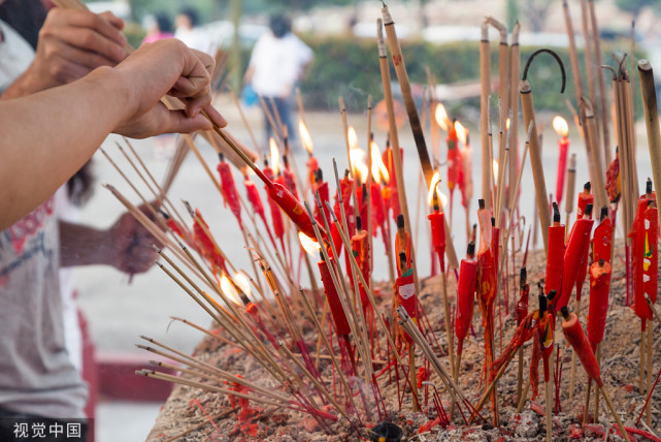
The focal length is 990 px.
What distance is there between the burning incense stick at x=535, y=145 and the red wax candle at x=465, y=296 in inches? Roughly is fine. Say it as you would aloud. Seven inches
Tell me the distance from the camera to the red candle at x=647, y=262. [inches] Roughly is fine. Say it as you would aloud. Thirty-five inches
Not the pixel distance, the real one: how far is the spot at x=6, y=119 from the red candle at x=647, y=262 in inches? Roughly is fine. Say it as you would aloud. Twenty-two inches
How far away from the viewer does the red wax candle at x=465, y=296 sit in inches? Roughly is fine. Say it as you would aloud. Thirty-five inches
